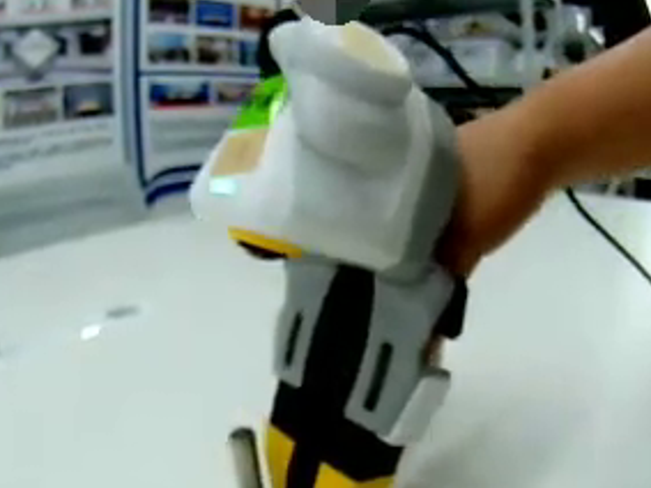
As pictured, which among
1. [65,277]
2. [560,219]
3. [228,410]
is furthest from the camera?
[560,219]

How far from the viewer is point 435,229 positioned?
0.525 ft

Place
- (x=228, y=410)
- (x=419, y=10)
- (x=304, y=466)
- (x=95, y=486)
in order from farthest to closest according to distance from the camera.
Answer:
(x=419, y=10)
(x=228, y=410)
(x=95, y=486)
(x=304, y=466)

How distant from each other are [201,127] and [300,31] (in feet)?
8.272

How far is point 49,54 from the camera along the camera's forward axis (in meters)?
1.819

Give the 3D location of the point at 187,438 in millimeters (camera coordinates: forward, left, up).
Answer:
(278, 88, -119)

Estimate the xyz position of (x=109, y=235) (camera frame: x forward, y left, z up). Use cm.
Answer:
(101.7, 48.2, 2.8)

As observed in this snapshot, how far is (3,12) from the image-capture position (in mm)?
1611

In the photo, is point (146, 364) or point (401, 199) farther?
point (146, 364)

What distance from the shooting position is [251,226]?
144 millimetres

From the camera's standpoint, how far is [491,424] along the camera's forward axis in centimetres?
28.1

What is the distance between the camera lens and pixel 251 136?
0.479 feet

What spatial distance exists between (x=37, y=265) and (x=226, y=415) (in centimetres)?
65.7

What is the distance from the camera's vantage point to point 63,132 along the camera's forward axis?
1.943 m

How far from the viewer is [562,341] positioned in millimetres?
394

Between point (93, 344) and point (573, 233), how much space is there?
848mm

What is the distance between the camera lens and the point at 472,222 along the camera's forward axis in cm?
17.6

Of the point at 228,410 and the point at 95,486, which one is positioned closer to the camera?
the point at 95,486

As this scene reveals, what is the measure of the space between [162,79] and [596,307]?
7.576 feet

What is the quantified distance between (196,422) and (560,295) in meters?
0.423

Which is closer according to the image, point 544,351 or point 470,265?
point 470,265

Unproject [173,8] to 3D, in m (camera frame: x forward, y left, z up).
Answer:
(2.238, 0.783, 1.237)

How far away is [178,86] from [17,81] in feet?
2.777
